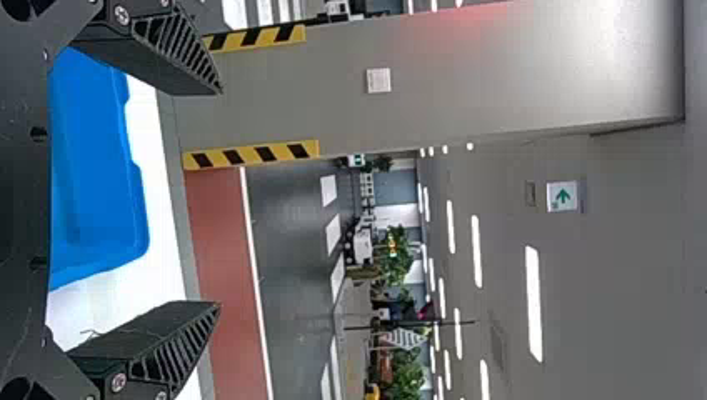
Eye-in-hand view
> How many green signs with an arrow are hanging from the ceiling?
There is one green arrow sign.
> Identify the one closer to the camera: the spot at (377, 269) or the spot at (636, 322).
spot at (636, 322)
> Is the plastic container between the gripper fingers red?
No, it's blue.
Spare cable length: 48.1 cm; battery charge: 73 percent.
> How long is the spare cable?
48.1 cm
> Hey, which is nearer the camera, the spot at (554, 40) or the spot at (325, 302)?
spot at (554, 40)
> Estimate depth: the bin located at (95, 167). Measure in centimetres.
45
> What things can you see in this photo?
I can see a blue plastic container on a white surface, black gripper fingers, a grey pillar with striped markings, green plants, ceiling lights and an arrow sign.
